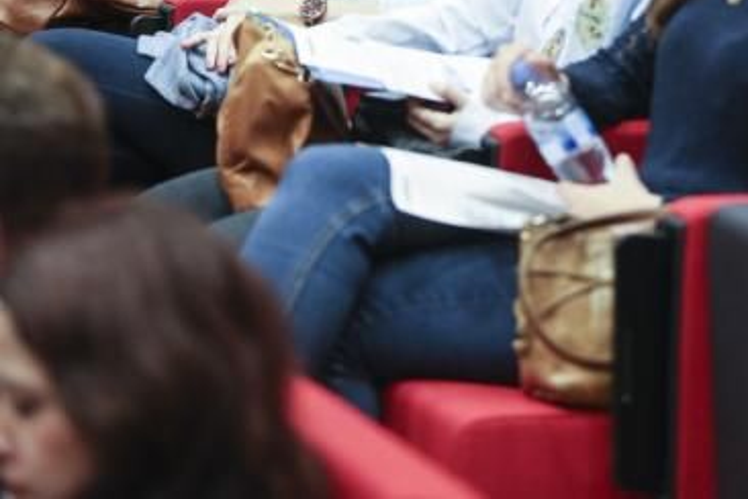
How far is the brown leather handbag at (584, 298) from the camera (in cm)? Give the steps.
Edges: (615, 214), (568, 407)
True span ≈ 20.1 cm
Span in pixels = √((615 − 568)² + (407 − 214)²) = 199 px
Focal length ≈ 3570 px
Depth = focal length × true span ÷ span in pixels = 3570 × 20.1 ÷ 199 = 360.6 cm
